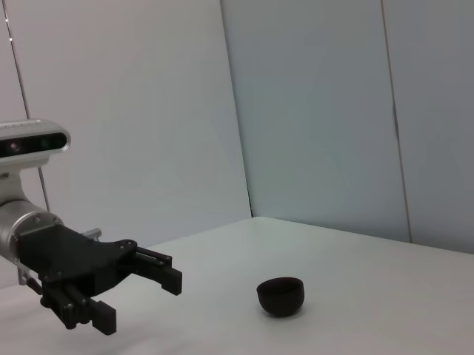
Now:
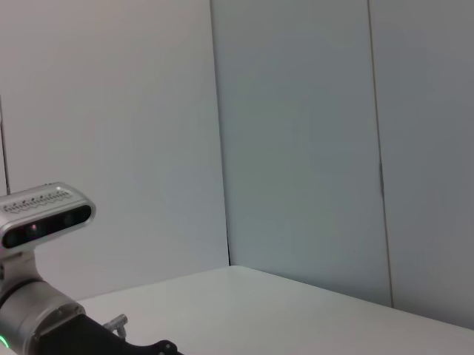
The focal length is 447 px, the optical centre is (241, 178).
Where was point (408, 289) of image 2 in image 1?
[425, 225]
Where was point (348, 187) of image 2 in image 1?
[362, 131]
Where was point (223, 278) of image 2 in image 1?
[245, 229]
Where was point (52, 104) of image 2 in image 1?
[66, 72]
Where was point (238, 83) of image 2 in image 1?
[246, 35]
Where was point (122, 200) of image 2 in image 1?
[143, 161]
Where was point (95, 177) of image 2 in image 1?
[115, 140]
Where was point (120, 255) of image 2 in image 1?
[146, 213]
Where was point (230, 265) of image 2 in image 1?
[252, 216]
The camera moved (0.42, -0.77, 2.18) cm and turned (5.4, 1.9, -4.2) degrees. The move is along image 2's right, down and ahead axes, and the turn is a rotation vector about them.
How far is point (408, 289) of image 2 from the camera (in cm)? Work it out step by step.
In image 1: (425, 225)
Lens distortion: small
Without the rotation = (425, 225) rotated by (-5.4, -1.9, 4.2) degrees = (405, 280)
Parallax in y = 280 − 289 = -9 px, too small to triangulate
Depth by eye ≈ 63.6 cm
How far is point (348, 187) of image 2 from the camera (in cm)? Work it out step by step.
In image 1: (362, 131)
Lens distortion: small
Without the rotation = (362, 131) rotated by (-5.4, -1.9, 4.2) degrees = (347, 182)
Parallax in y = 182 − 187 = -5 px, too small to triangulate
Depth by eye ≈ 70.4 cm
